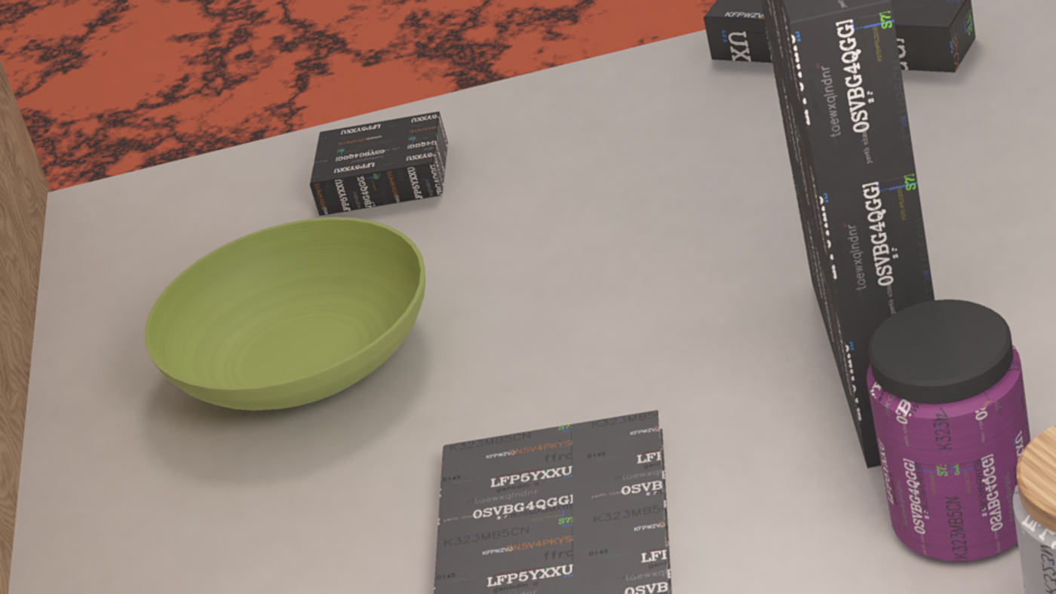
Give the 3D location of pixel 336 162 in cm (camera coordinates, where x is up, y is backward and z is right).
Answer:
(9.4, -170.0, -13.3)

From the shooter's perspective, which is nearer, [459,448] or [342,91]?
[459,448]

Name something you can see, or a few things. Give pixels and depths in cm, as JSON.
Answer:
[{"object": "jar", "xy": [949, 427], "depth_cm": 121.7}, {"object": "bowl", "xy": [287, 313], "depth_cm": 159.8}]

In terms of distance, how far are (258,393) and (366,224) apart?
17.3 cm

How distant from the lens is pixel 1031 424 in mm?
1354

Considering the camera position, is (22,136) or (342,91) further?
(342,91)

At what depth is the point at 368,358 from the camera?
4.836ft

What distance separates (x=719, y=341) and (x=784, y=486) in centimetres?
14.8

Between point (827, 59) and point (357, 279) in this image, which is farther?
point (357, 279)

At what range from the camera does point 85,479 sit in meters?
1.503

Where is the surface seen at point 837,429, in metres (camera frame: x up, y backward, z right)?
(-0.075, -1.387, 0.176)

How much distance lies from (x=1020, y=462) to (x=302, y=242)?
606 mm

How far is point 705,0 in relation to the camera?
3.184 meters

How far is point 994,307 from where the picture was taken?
4.753ft

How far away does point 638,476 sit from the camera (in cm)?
136.7

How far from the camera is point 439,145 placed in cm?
170.6

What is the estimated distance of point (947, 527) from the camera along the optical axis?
1256 mm

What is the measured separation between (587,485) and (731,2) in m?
0.506
